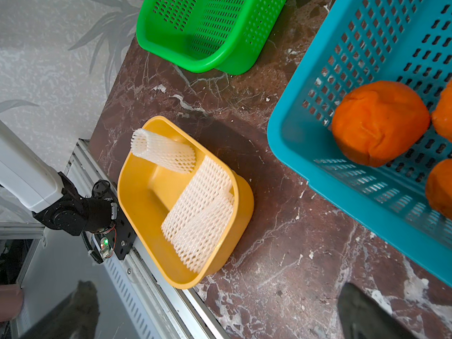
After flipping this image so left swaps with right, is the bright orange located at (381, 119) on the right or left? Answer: left
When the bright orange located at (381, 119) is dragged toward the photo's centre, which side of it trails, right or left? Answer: right
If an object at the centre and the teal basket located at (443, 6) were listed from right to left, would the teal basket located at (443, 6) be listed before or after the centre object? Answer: before
